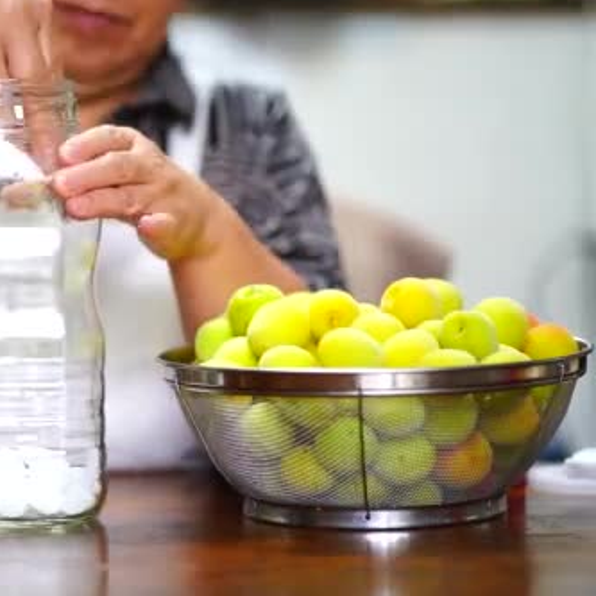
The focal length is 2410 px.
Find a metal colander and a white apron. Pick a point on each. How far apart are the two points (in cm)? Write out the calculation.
Metal colander: pixel (376, 435), depth: about 136.3 cm
White apron: pixel (119, 310), depth: about 198.5 cm
Difference across the image: about 14.4 cm
Depth difference = 198.5 - 136.3 = 62.2 cm
Total distance = sqrt(difference across the image^2 + depth difference^2) = sqrt(14.4^2 + 62.2^2) = 63.8 cm
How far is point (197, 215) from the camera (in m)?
1.659
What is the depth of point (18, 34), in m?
1.466
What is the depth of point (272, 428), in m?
1.379
